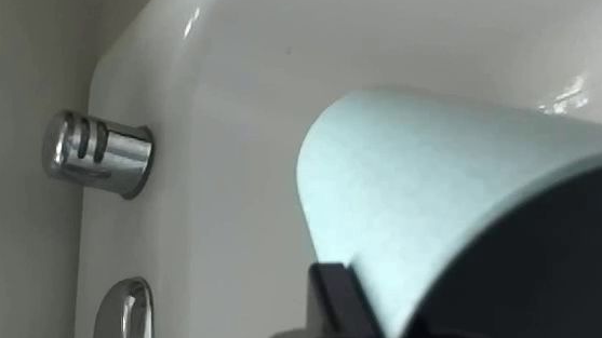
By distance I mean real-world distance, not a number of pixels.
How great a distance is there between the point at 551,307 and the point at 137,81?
1.197 ft

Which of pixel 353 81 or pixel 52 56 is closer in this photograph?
pixel 353 81

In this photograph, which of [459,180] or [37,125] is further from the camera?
[37,125]

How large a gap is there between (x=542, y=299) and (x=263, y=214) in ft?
0.88

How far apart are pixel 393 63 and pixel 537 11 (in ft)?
0.29

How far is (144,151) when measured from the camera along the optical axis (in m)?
0.47

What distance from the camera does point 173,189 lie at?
44.6cm

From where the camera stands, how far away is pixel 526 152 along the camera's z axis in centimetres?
14.2

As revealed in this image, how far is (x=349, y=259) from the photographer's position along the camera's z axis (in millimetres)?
167

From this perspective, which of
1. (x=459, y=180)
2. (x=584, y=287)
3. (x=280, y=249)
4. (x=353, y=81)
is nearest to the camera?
(x=459, y=180)

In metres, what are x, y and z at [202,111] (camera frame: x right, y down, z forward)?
(-0.058, -0.033, 0.459)

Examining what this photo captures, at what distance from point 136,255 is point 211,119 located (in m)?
0.09

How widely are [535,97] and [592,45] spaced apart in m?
0.04

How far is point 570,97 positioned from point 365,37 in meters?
0.12

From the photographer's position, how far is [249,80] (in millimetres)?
479

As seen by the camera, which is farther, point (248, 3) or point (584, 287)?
point (248, 3)

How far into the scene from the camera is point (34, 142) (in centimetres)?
55.1

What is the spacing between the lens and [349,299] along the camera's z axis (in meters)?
0.15

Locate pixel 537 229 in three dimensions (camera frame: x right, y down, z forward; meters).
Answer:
(0.055, 0.015, 0.195)

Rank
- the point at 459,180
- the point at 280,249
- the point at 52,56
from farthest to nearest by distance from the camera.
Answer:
the point at 52,56, the point at 280,249, the point at 459,180

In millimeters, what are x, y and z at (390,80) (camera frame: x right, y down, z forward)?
(56, -57, 527)

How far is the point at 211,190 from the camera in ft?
1.45

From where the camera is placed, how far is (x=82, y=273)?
49.9cm
